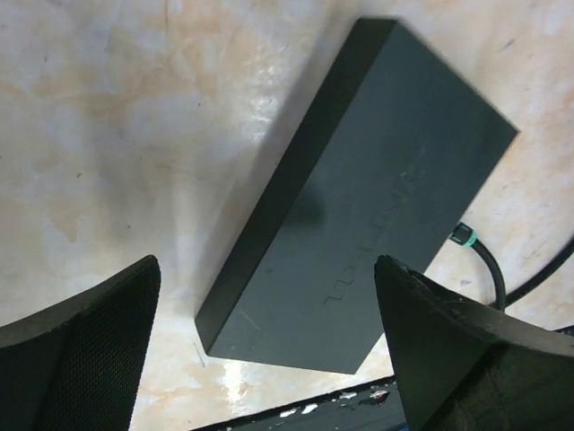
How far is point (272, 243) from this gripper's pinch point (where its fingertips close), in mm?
14

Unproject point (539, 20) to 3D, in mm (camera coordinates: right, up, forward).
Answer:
(130, 100, 204)

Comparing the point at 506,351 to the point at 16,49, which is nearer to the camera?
the point at 506,351

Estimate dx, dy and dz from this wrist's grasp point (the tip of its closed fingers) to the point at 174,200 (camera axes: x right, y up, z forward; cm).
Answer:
(-4.0, 2.6, 1.2)

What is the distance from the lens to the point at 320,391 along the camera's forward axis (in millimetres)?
265

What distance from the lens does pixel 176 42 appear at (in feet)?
0.445

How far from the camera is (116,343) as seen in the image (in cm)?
10.2

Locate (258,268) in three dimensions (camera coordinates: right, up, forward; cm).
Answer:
(-1.2, -2.2, 16.3)

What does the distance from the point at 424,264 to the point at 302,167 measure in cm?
9.6

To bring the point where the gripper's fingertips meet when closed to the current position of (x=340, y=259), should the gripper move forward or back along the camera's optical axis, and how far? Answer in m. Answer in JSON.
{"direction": "forward", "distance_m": 0.032}

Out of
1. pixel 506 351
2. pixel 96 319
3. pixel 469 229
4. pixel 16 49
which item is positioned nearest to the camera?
pixel 506 351

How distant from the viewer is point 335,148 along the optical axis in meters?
0.154

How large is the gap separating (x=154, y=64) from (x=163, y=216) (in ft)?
0.199

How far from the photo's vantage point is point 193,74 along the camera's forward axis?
143 millimetres

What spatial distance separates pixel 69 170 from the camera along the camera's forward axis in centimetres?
13.8

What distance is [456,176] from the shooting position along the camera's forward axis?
190 mm

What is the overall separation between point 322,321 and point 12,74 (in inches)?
6.42

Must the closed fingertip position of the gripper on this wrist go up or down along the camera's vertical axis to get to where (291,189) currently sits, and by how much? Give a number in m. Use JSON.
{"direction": "up", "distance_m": 0.030}

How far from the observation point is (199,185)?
163 mm

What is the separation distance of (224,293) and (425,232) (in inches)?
4.11

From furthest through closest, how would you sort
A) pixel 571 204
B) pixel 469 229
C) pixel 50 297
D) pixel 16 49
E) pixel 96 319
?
1. pixel 571 204
2. pixel 469 229
3. pixel 50 297
4. pixel 16 49
5. pixel 96 319

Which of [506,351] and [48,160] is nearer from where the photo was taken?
[506,351]

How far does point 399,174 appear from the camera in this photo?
0.174 metres

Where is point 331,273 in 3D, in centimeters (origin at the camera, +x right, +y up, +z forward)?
(2.1, -2.7, 18.3)

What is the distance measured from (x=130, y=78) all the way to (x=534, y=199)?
0.875ft

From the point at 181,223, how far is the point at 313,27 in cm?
9.7

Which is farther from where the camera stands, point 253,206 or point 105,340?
point 253,206
